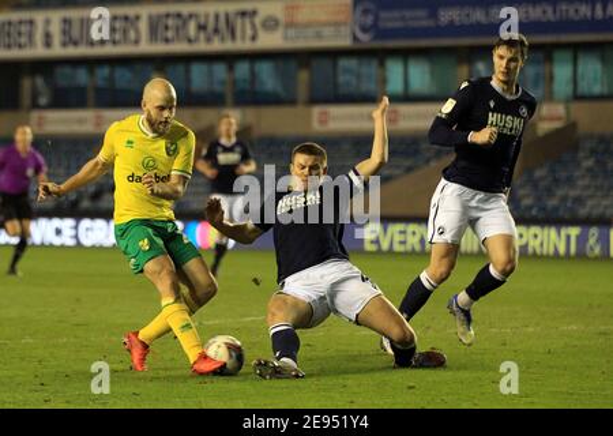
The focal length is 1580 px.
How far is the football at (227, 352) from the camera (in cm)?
1115.6
